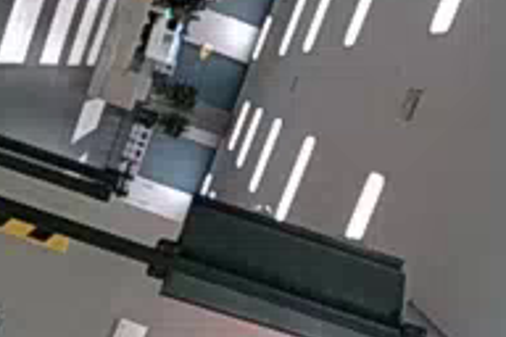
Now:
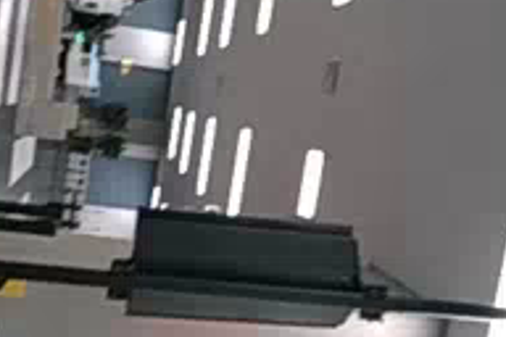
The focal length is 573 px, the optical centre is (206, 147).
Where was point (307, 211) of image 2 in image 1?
[356, 233]
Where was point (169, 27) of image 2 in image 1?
[256, 21]
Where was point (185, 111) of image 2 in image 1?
[254, 107]
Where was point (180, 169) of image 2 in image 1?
[237, 162]
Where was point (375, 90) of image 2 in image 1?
[454, 127]
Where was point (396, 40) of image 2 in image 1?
[488, 81]
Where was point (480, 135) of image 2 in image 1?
out of view
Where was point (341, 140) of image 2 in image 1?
[404, 170]
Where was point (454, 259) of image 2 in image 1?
[500, 317]
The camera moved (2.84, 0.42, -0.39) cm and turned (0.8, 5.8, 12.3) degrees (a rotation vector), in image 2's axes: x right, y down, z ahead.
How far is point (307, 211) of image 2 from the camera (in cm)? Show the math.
Same point in image 1: (356, 233)
Lens distortion: small
Without the rotation = (356, 233) rotated by (-0.8, -5.8, -12.3) degrees = (311, 212)
Shift in x = 311 - 307 = 4 px, too small to triangulate
Depth by eye ~ 462.6 cm
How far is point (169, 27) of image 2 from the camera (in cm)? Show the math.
Same point in image 1: (256, 21)
Lens distortion: small
Without the rotation = (256, 21) rotated by (-0.8, -5.8, -12.3) degrees = (171, 28)
Shift in x = 171 - 169 = 2 px, too small to triangulate
Depth by eye ~ 1149.2 cm
